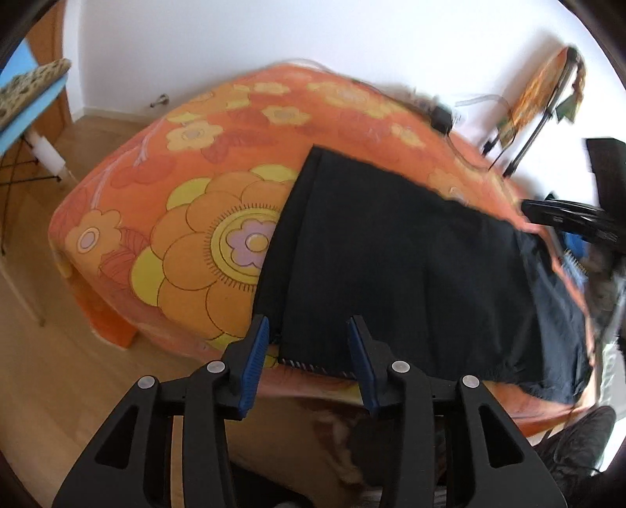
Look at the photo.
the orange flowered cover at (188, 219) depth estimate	6.2 in
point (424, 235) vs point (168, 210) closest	point (168, 210)
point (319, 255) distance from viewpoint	6.2 in
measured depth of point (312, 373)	4.8 in
